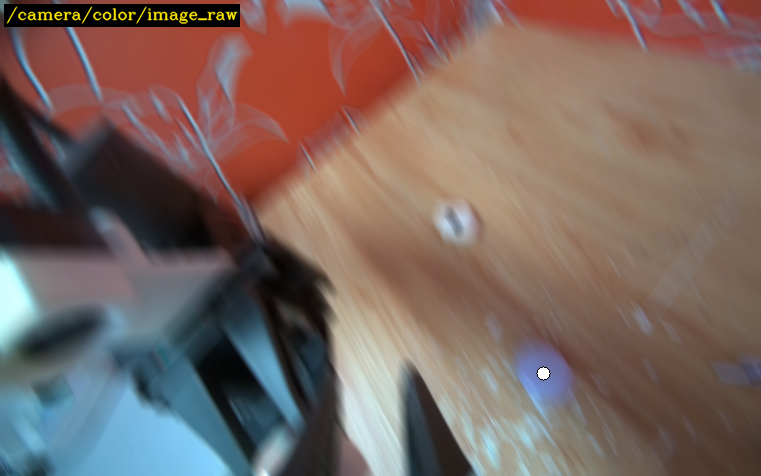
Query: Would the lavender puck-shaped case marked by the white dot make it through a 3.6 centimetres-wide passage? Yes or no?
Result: No
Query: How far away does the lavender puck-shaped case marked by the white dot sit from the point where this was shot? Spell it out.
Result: Twenty-seven centimetres
